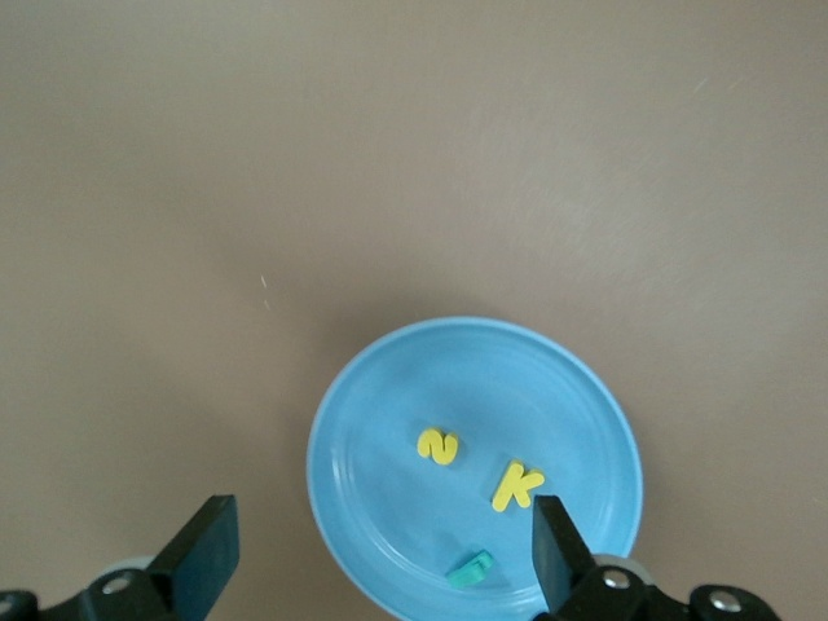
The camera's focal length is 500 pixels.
Operator: What is the two-direction offset between the gripper axis and the blue plate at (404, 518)?
(1) right 1 mm / down 81 mm
(2) right 1 mm / up 81 mm
Robot: 1
Operator: If the gripper moves 62 mm in the direction it points, is it still short of the blue plate, or not?
(1) Yes
(2) No
Robot: 1
